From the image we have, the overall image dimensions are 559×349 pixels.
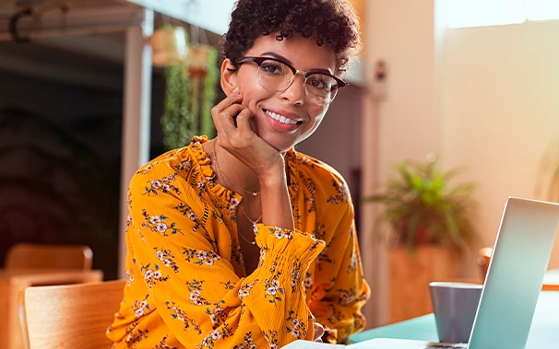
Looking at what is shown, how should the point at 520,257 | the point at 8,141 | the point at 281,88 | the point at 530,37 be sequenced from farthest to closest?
1. the point at 530,37
2. the point at 8,141
3. the point at 281,88
4. the point at 520,257

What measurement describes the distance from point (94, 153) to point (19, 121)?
0.58 meters

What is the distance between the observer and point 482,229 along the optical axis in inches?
257

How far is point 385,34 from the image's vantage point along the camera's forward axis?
22.6 ft

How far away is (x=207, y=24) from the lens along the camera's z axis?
4452mm

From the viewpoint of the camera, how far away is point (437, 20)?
21.9ft

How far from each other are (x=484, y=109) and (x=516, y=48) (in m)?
0.55

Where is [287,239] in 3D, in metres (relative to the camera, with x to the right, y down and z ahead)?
(0.01, 0.11, 1.27)

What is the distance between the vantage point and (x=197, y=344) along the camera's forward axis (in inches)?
48.3

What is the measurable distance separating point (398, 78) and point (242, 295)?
574cm

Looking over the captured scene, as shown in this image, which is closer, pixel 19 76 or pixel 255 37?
pixel 255 37

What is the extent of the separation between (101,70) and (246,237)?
394 cm

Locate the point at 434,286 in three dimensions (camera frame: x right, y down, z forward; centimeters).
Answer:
(29, 21, 151)

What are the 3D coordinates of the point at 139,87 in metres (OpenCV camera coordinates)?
(-0.71, -0.45, 4.04)

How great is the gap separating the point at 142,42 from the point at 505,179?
3.61m

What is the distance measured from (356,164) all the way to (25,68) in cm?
283

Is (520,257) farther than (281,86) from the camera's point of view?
No

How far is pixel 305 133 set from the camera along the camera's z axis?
57.9 inches

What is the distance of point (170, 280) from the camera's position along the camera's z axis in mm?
1298

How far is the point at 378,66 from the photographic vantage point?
683cm

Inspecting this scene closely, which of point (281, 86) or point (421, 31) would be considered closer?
point (281, 86)

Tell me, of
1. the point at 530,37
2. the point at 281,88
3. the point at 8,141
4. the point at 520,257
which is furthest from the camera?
the point at 530,37

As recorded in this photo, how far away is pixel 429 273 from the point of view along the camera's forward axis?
19.4 feet
